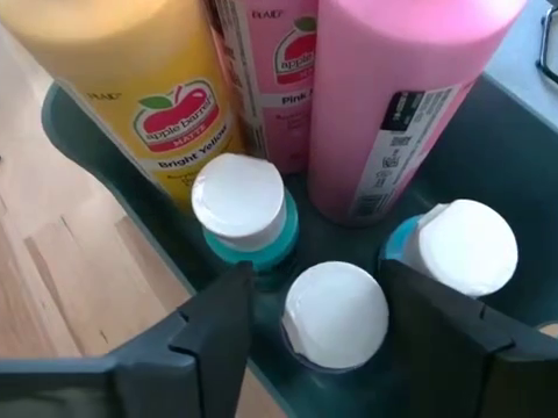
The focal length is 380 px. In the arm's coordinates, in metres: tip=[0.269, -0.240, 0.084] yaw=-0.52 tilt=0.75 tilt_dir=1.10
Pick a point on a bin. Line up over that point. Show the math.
Bin: pixel (503, 163)
Where the gripper would land: (324, 272)
Gap right in the picture ~ 0.080 m
Gap up in the picture ~ 0.055 m
Picture right, in the arm's axes = (cos(yaw), sin(yaw)) = (cos(-0.52), sin(-0.52)) = (0.868, -0.497)
Picture up, in the arm's axes = (-sin(yaw), cos(yaw)) = (0.497, 0.868)
Move = gap right * picture right + gap up * picture up = 0.080 * (0.868, -0.497) + 0.055 * (0.497, 0.868) = (0.097, 0.008) m
New position = tip + move = (0.269, -0.240) + (0.097, 0.008) = (0.366, -0.232) m
Length of the move = sqrt(0.097**2 + 0.008**2) = 0.097 m
Lined up to begin with (within 0.02 m)? 0.097 >= 0.02, so no
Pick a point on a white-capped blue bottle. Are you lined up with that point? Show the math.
White-capped blue bottle: pixel (245, 209)
Where the gripper would land: (324, 272)
Gap right in the picture ~ -0.022 m
Gap up in the picture ~ 0.016 m
Picture right, in the arm's axes = (cos(yaw), sin(yaw)) = (cos(-0.52), sin(-0.52)) = (0.868, -0.497)
Picture up, in the arm's axes = (-sin(yaw), cos(yaw)) = (0.497, 0.868)
Move = gap right * picture right + gap up * picture up = -0.022 * (0.868, -0.497) + 0.016 * (0.497, 0.868) = (-0.011, 0.025) m
New position = tip + move = (0.269, -0.240) + (-0.011, 0.025) = (0.258, -0.215) m
Length of the move = sqrt((-0.011)**2 + 0.025**2) = 0.027 m
Lined up (within 0.02 m)? 0.027 >= 0.02, so no
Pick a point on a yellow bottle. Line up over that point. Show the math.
Yellow bottle: pixel (126, 51)
Where the gripper would land: (324, 272)
Gap right in the picture ~ -0.048 m
Gap up in the picture ~ 0.045 m
Picture right, in the arm's axes = (cos(yaw), sin(yaw)) = (cos(-0.52), sin(-0.52)) = (0.868, -0.497)
Picture up, in the arm's axes = (-sin(yaw), cos(yaw)) = (0.497, 0.868)
Move = gap right * picture right + gap up * picture up = -0.048 * (0.868, -0.497) + 0.045 * (0.497, 0.868) = (-0.019, 0.063) m
New position = tip + move = (0.269, -0.240) + (-0.019, 0.063) = (0.250, -0.177) m
Length of the move = sqrt((-0.019)**2 + 0.063**2) = 0.066 m
Lined up to begin with (within 0.02 m)? 0.066 >= 0.02, so no
